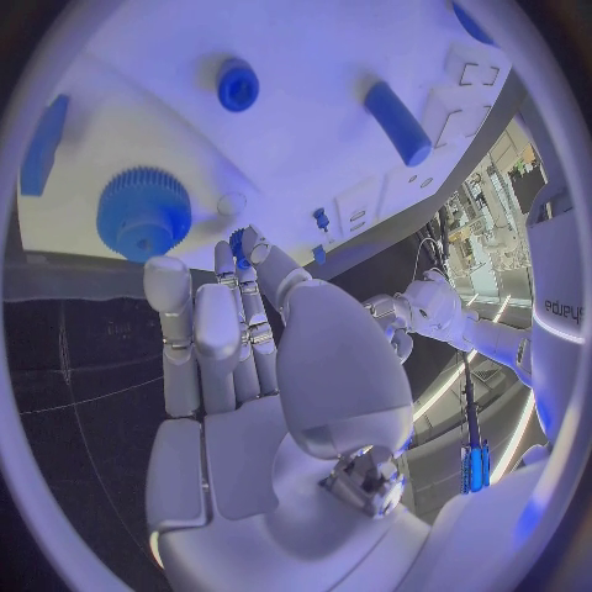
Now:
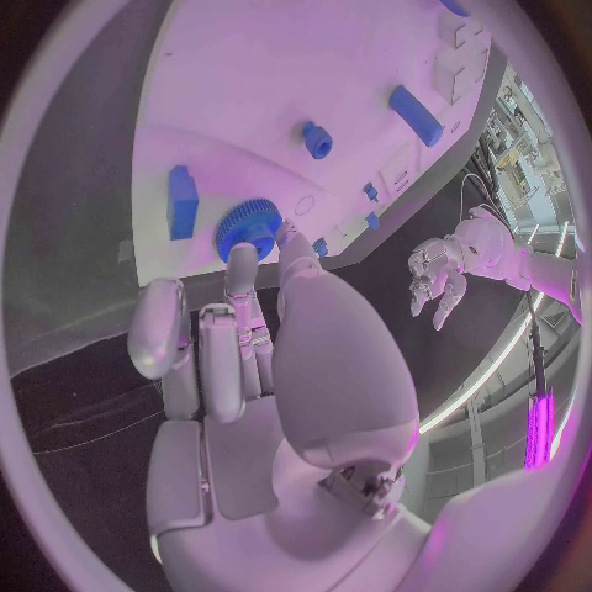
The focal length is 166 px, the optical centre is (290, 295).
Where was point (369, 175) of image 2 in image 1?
[323, 199]
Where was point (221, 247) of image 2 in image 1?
[100, 223]
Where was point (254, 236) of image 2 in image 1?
[141, 220]
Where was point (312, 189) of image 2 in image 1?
[243, 185]
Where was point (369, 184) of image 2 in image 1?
[321, 210]
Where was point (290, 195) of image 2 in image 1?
[210, 182]
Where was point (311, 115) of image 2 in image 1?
[244, 54]
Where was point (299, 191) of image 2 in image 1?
[223, 181]
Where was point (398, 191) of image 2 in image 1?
[352, 231]
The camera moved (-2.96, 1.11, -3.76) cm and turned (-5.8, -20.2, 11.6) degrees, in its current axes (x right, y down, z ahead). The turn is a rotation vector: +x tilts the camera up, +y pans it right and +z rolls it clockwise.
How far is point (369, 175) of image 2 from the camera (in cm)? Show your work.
Same point in image 1: (323, 199)
Lens distortion: too large to triangulate
Depth by eye ≈ 16.5 cm
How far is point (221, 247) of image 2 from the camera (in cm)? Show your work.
Same point in image 1: (100, 223)
Lens distortion: too large to triangulate
Depth by eye ≈ 11.8 cm
